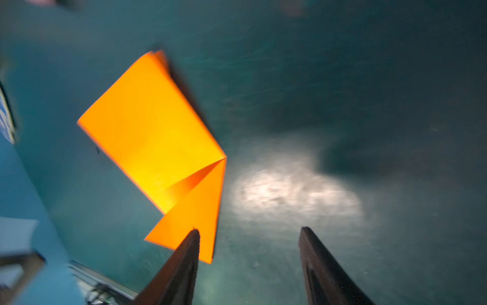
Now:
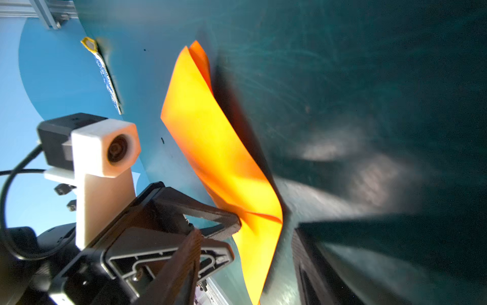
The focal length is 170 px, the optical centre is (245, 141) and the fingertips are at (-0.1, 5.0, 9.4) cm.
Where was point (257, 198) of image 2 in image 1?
[202, 154]
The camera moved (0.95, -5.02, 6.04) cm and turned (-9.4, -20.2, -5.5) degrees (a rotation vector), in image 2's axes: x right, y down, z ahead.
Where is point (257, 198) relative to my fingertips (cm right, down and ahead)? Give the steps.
Same point in image 1: (202, 154)
Lens distortion: small
With the camera's turn undone = (202, 154) rotated by (9.4, 20.2, 5.5) degrees = (263, 125)
Disparity in y = 125 − 198 = -73 px
Pixels from centre = 125 − 141 = -16 px
Depth = (focal length × move down − pixels from centre × move ahead) / disparity = (170 × (-5.02) − (-16) × 6.04) / (-73) = (-853.4 − (-96.64)) / (-73) = -756.76 / (-73) = 10.4 cm
Right of the camera ≈ 0.7 cm
Down from the camera ≈ 3.3 cm
Offset = (right, down, depth) − fingertips = (0.7, 3.3, 10.4) − (-0.1, 5.0, 9.4) = (0.8, -1.7, 1.0) cm
Is that point where the fingertips would close? no
